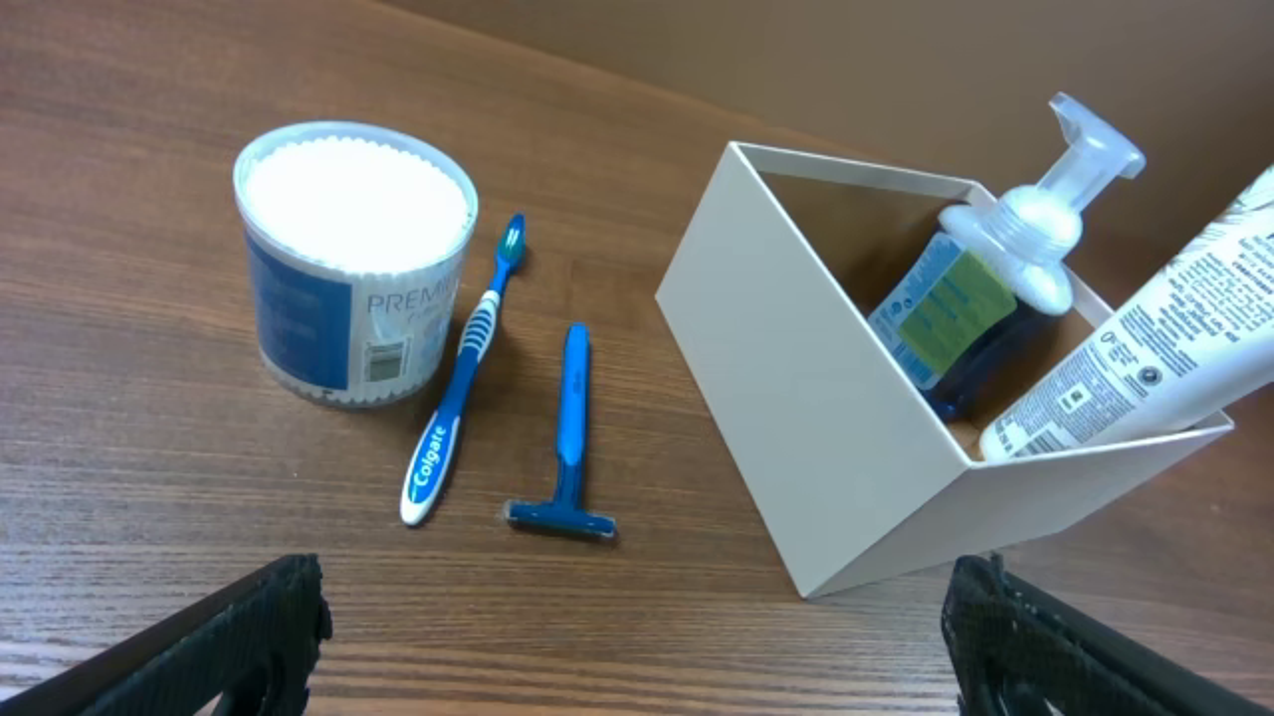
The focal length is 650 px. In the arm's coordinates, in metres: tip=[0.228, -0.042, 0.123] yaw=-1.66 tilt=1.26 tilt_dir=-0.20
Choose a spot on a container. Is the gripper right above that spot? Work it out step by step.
Container: pixel (351, 325)
Going straight down, the gripper lands: below the image
Gap right in the image ≈ -0.073 m
Gap up in the image ≈ 0.120 m
Image right, in the arm's axes = (cos(yaw), sin(yaw)) = (cos(-1.66), sin(-1.66)) = (-0.089, -0.996)
Image up, in the arm's axes = (-sin(yaw), cos(yaw)) = (0.996, -0.089)
Move = gap right × image right + gap up × image up = -0.073 × (-0.089, -0.996) + 0.120 × (0.996, -0.089) = (0.126, 0.062) m
New position = tip + move = (0.228, -0.042) + (0.126, 0.062) = (0.354, 0.020) m
Distance to move = √(0.126² + 0.062²) = 0.140 m
Lined up (within 0.02 m)? 0.140 ≥ 0.02, so no
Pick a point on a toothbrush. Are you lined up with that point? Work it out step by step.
Toothbrush: pixel (434, 450)
Going straight down, the gripper lands: below the image
Gap right in the image ≈ -0.037 m
Gap up in the image ≈ 0.106 m
Image right, in the arm's axes = (cos(yaw), sin(yaw)) = (cos(-1.66), sin(-1.66)) = (-0.089, -0.996)
Image up, in the arm's axes = (-sin(yaw), cos(yaw)) = (0.996, -0.089)
Move = gap right × image right + gap up × image up = -0.037 × (-0.089, -0.996) + 0.106 × (0.996, -0.089) = (0.109, 0.027) m
New position = tip + move = (0.228, -0.042) + (0.109, 0.027) = (0.337, -0.015) m
Distance to move = √(0.109² + 0.027²) = 0.112 m
Lined up (within 0.02 m)? 0.112 ≥ 0.02, so no
